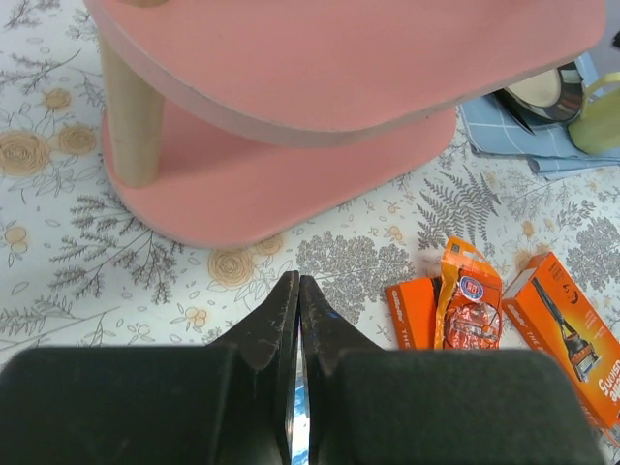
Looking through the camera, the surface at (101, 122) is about 308 mm away.
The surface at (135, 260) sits 296 mm from the camera.
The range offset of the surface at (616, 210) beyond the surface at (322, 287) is 229 mm.
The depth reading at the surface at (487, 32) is 226 mm.
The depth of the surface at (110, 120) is 227 mm.
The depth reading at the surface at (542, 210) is 509 mm.
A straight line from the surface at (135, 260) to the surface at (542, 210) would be 505 mm long.
